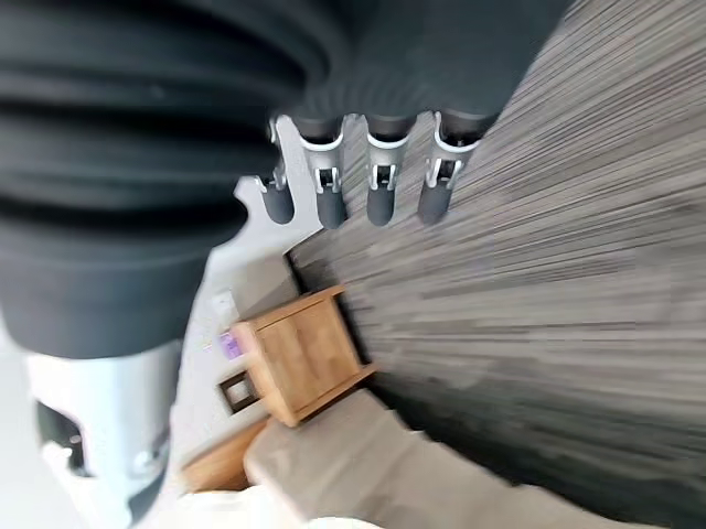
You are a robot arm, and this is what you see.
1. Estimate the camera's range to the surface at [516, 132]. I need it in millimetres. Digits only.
601
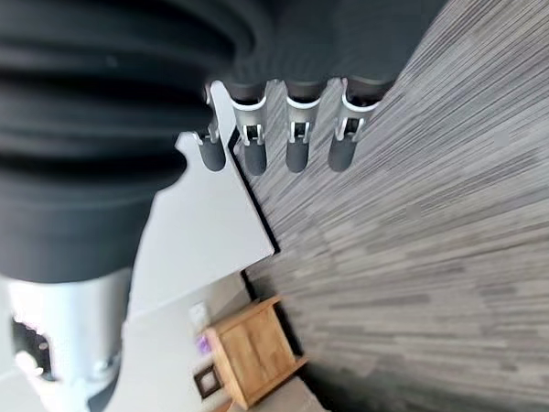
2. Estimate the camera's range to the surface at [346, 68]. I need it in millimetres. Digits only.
99
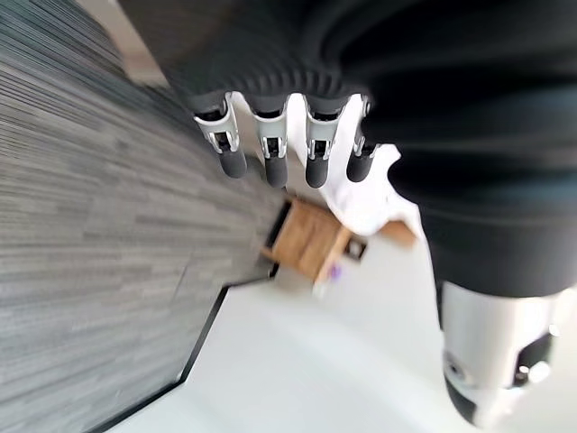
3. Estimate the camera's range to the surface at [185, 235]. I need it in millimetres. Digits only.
1016
